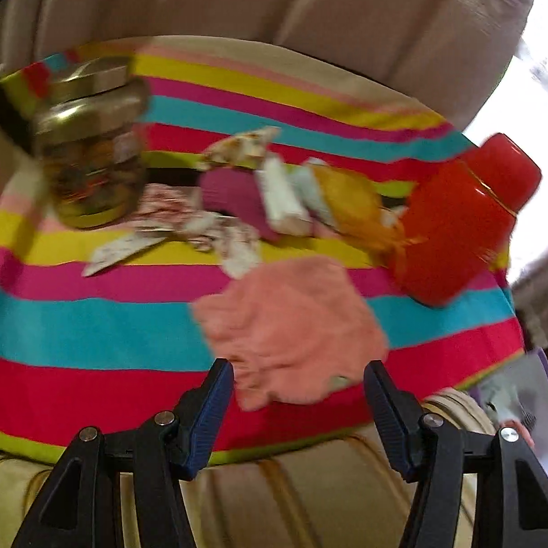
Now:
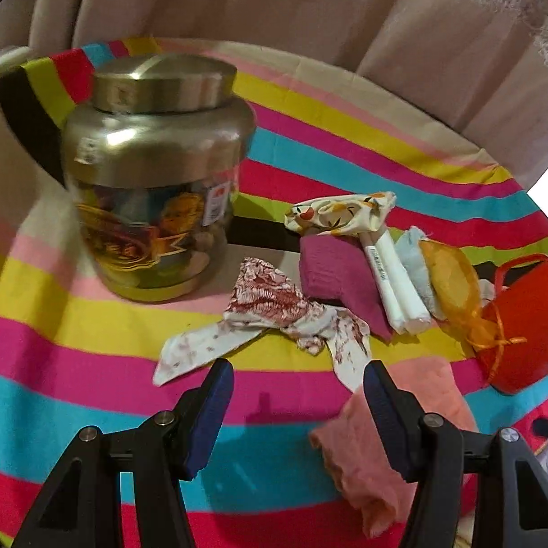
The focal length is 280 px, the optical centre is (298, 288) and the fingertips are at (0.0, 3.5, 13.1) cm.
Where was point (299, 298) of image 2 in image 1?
[187, 206]
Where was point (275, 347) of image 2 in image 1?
[176, 249]
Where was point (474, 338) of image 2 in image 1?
[374, 243]
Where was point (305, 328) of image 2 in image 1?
[192, 228]
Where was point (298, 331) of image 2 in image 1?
[187, 231]
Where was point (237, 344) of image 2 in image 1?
[146, 246]
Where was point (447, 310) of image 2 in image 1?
[343, 221]
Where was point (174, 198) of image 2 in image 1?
[94, 145]
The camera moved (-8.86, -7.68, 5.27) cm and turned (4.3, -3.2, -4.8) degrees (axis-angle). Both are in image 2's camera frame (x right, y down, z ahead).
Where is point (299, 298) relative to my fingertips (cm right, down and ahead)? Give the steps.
Match in image 1: (187, 206)
Lens distortion: too large to triangulate
Depth ≈ 20.9 cm
Right of the camera = (x - centre x) × depth / focal length = (299 - 298) × 20.9 / 280 = 0.1 cm
Down from the camera = (y - centre y) × depth / focal length = (298 - 288) × 20.9 / 280 = 0.7 cm
From the fingertips = (right, down, depth) - fingertips = (0.1, 0.7, 20.9) - (0.0, 3.5, 13.1) = (0.1, -2.8, 7.8) cm
Would the fingertips close on that exact spot? no
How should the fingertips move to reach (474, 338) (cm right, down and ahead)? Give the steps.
Match in image 1: (374, 243)
Lens distortion: too large to triangulate
Depth ≈ 25.8 cm
Right of the camera ≈ 19.3 cm
Down from the camera ≈ 5.4 cm
From the fingertips = (right, down, depth) - fingertips = (19.3, 5.4, 25.8) - (0.0, 3.5, 13.1) = (19.3, 1.9, 12.7) cm
Would the fingertips close on that exact spot? no
